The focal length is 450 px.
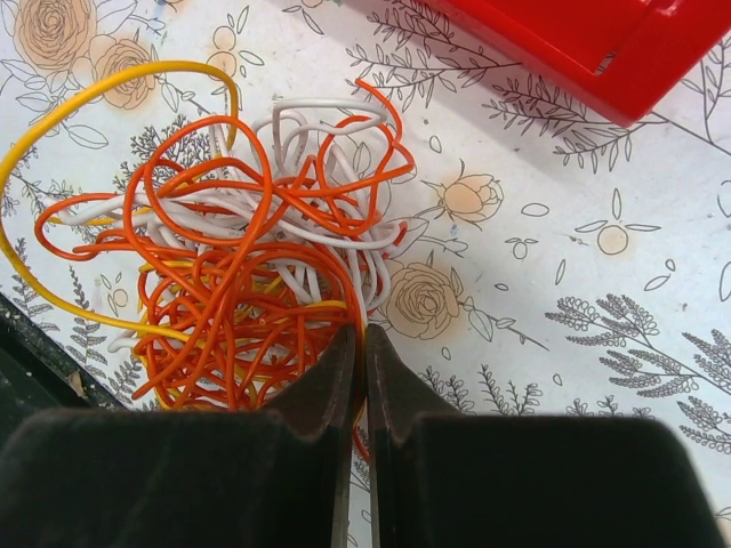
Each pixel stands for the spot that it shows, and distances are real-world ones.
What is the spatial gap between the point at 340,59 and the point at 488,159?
0.062m

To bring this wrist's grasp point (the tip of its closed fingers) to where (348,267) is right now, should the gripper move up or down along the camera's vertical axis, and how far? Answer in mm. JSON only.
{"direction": "up", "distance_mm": 23}

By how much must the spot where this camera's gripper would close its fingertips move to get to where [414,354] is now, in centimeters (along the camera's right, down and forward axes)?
(1.8, 0.8, 1.0)

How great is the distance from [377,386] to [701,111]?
0.129 meters

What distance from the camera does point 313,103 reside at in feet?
0.496

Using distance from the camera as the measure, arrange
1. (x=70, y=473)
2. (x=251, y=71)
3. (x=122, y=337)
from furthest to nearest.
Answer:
(x=122, y=337) → (x=251, y=71) → (x=70, y=473)

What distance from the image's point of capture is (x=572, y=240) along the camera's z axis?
0.474ft

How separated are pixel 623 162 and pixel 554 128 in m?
0.024

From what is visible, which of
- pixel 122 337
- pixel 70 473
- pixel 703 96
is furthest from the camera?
pixel 122 337

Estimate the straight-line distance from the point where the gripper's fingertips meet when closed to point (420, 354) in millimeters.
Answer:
24

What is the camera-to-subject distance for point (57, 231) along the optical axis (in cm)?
19.1

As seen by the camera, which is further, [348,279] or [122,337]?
[122,337]

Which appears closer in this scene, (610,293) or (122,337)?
(610,293)

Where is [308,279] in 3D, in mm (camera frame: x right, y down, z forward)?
(-18, 0, 142)

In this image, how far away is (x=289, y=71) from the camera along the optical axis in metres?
0.162

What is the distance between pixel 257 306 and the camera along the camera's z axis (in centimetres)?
13.5

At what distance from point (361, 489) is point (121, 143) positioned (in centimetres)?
16.6

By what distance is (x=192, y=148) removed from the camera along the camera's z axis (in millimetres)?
173

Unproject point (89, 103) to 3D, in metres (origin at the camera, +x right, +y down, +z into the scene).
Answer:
(-0.113, -0.072, 0.182)

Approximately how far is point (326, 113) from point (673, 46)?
103mm

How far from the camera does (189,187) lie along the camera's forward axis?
0.133 metres

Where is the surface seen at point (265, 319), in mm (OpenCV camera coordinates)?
(-30, 12, 136)

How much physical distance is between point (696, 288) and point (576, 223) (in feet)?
0.134

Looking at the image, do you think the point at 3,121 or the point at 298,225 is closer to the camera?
the point at 298,225

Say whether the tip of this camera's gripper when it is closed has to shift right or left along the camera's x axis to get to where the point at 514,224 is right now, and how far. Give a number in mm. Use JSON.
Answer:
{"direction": "right", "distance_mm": 51}

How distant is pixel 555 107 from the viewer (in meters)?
0.142

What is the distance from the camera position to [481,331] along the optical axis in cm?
15.3
